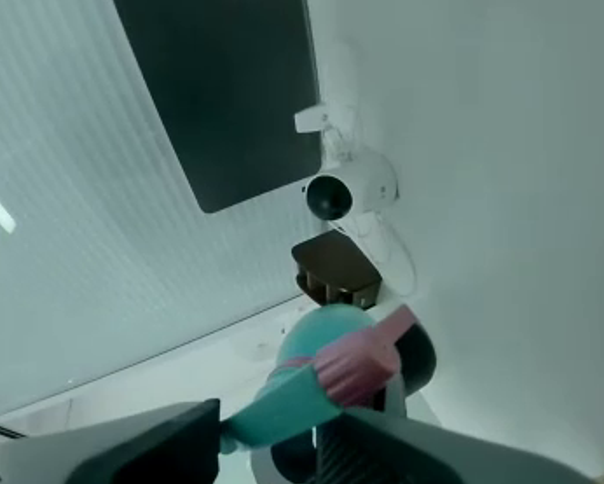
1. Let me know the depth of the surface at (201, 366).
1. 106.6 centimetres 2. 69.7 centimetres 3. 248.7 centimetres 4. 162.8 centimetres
4
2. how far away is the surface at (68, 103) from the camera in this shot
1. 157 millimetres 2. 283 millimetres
2
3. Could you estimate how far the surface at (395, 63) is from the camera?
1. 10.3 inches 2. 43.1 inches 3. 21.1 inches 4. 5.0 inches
1
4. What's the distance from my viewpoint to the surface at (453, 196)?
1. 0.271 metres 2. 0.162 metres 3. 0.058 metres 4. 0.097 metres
1
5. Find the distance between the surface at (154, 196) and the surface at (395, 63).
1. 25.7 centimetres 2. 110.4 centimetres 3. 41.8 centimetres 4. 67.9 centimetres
3
